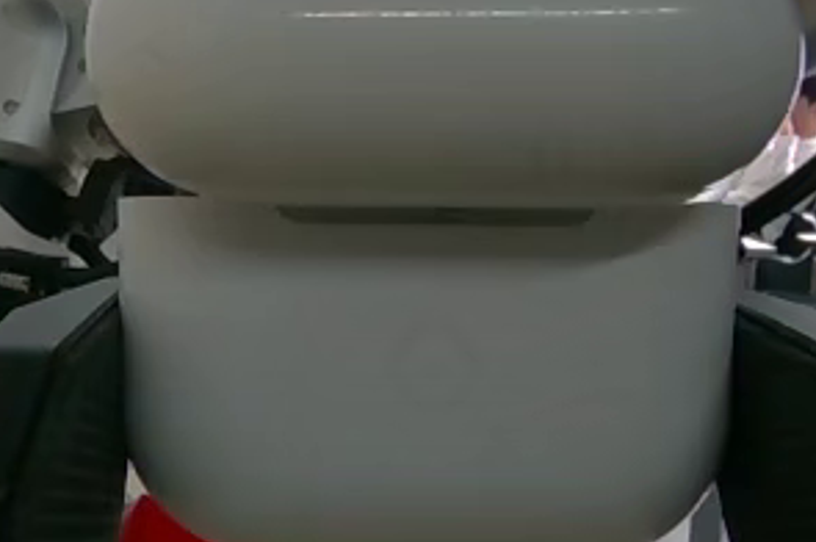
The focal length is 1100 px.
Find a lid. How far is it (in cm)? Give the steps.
Position in the image: (446, 53)
Endpoints: (89, 58), (800, 58)
Size in the image = 800 − 89 = 711 px
True size ≈ 5.1 cm
Distance from the camera = focal length × true size / size in the image = 1100 × 5.1 / 711 = 7.9 cm
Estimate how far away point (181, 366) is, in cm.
8.8
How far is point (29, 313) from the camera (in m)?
0.090
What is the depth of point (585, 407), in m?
0.085
